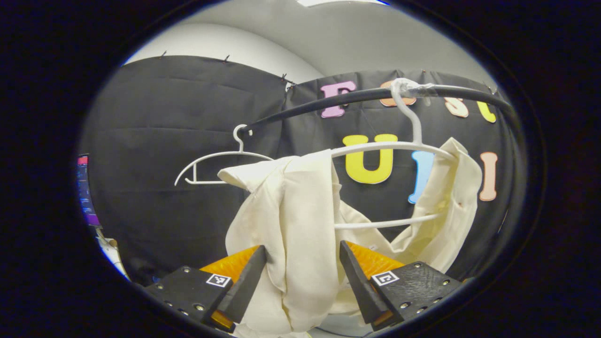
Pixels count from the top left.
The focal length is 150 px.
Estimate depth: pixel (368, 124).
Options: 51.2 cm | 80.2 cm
80.2 cm
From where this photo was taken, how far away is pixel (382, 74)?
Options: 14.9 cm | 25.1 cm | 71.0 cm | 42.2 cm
71.0 cm
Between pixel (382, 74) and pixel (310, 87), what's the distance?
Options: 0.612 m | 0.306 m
0.612 m
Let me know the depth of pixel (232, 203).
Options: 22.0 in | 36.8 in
36.8 in
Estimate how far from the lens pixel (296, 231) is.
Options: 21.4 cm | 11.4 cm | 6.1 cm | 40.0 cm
11.4 cm
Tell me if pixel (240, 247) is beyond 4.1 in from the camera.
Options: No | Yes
Yes
